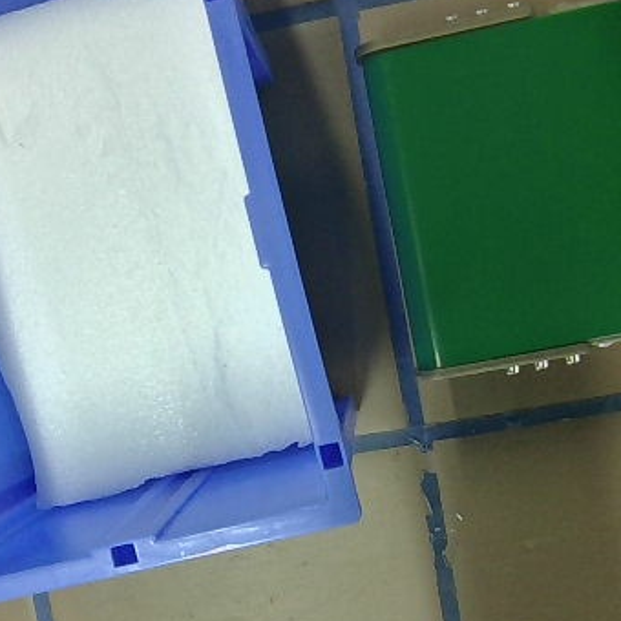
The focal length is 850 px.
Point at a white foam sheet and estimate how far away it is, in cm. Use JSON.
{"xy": [77, 115], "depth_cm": 44.1}
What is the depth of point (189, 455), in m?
0.451
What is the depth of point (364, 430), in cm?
48.1
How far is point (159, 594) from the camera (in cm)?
50.2
